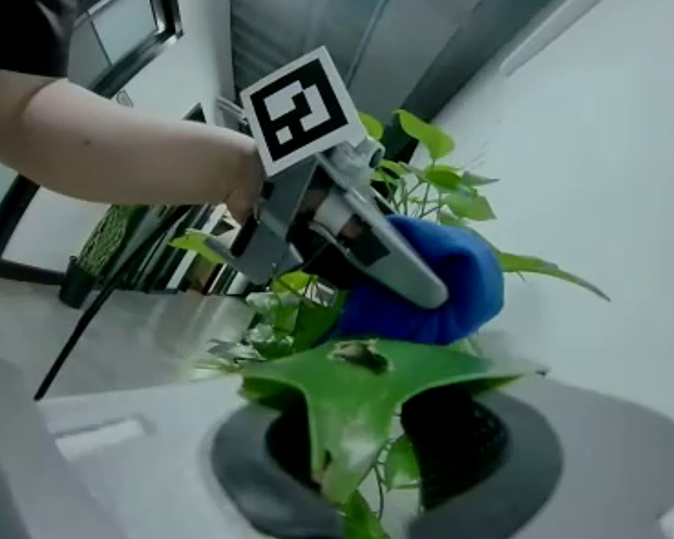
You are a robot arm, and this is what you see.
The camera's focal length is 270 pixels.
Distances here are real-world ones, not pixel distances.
distance between the spot at pixel (508, 251) and the spot at pixel (506, 258):
45.7 centimeters.
spatial distance the spot at pixel (368, 276) to the spot at pixel (464, 238):
7.3 centimeters.
viewer distance to the spot at pixel (523, 189):
70.0 centimeters.
the spot at pixel (506, 258) z distance from camera:
30.4 centimeters.
extra depth of the spot at pixel (508, 251) over the spot at pixel (609, 338):
34.6 centimeters.
the spot at pixel (284, 52) or the spot at pixel (368, 276) in front:
The spot at pixel (368, 276).
